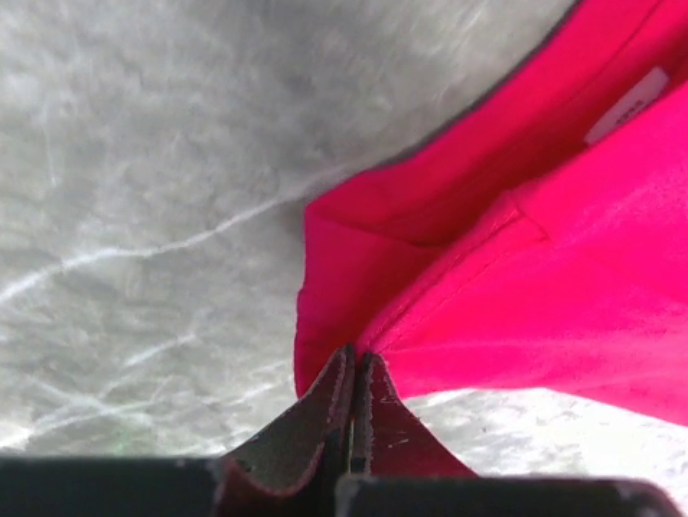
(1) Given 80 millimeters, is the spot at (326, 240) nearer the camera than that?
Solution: no
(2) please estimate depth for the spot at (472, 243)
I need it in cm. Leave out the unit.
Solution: 15.9
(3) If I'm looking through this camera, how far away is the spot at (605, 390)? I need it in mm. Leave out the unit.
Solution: 241
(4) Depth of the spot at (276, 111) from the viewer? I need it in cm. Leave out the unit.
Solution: 13.7
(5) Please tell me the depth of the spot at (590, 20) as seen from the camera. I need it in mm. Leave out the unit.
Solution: 130
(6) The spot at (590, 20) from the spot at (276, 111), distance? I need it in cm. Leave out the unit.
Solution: 7.6
